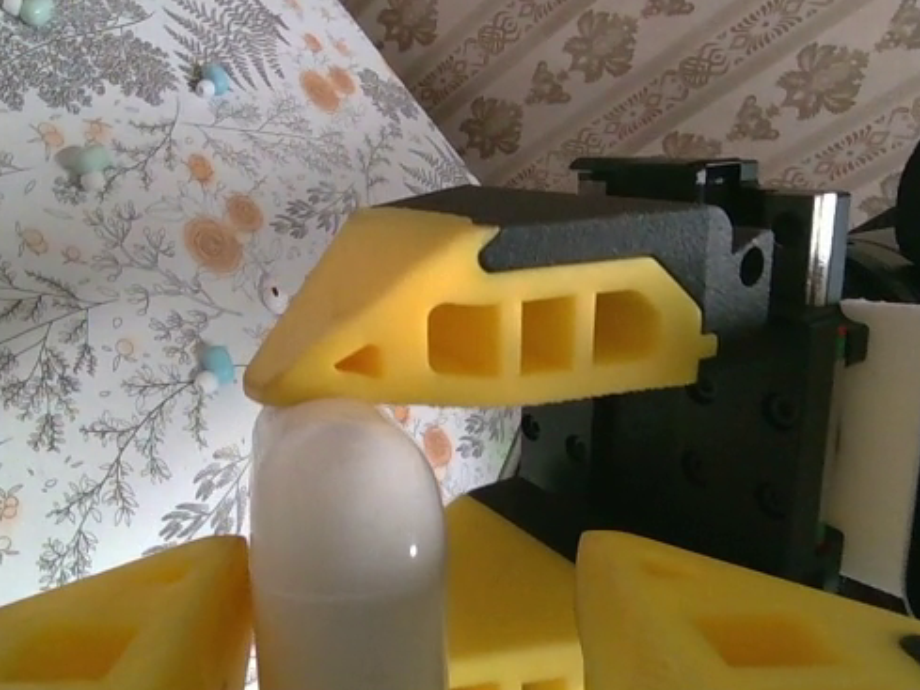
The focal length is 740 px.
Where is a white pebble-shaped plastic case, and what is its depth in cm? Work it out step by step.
Pixel: (347, 517)
Edge pixels: (253, 575), (444, 572)
Apparent span = √((444 − 253)² + (575 − 572)²) = 191 px
Real span ≈ 2.1 cm
Depth = focal length × real span / apparent span = 740 × 2.1 / 191 = 8.1 cm
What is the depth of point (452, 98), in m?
0.768
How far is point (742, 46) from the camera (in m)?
0.647
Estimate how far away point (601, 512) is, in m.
0.160
